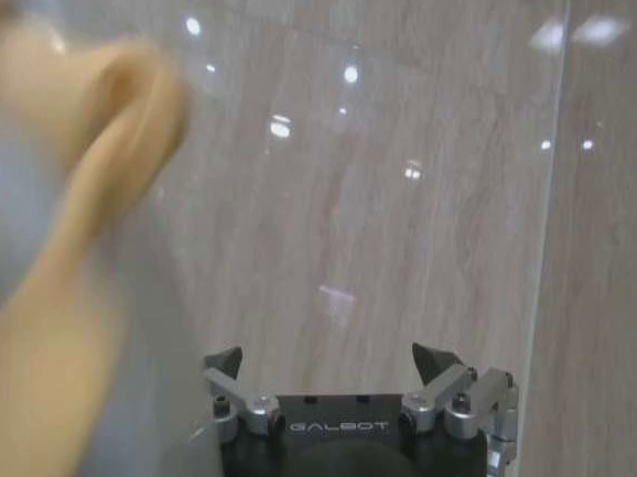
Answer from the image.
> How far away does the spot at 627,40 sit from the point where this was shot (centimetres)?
approximately 41.4 cm
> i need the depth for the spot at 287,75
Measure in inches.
approximately 20.3 in
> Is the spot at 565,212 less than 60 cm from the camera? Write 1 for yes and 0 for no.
1
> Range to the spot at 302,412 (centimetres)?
approximately 13.2 cm
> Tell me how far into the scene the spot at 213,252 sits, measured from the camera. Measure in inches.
approximately 19.2 in
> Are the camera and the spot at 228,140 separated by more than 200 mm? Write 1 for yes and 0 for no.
1
